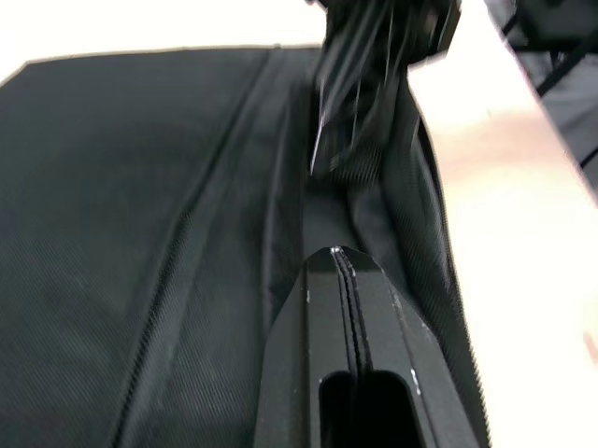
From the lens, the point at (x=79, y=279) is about 11.4cm away.
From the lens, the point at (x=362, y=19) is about 12.2cm away.
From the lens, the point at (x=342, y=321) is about 6.6cm away.
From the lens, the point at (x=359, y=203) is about 13.3cm away.
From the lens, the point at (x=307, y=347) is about 6.1cm away.
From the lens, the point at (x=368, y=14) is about 12.2cm away.
